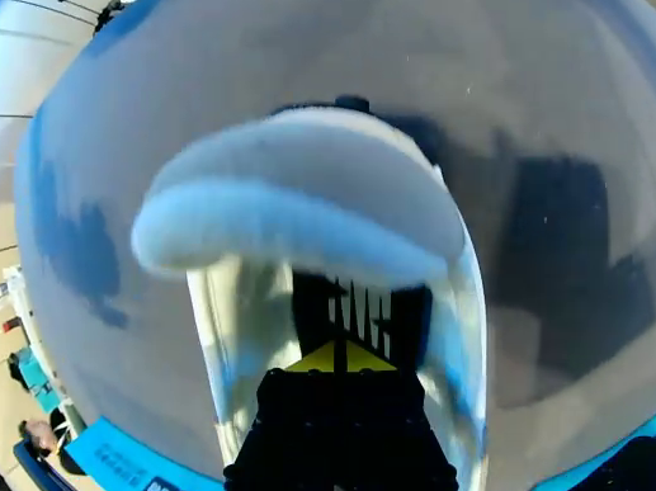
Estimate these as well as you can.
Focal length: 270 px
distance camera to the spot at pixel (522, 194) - 0.120 m
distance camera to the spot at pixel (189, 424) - 0.220 m
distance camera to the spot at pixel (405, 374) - 0.080 m
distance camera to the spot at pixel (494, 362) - 0.140 m
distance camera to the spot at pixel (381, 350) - 0.106 m
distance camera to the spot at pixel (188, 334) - 0.186 m
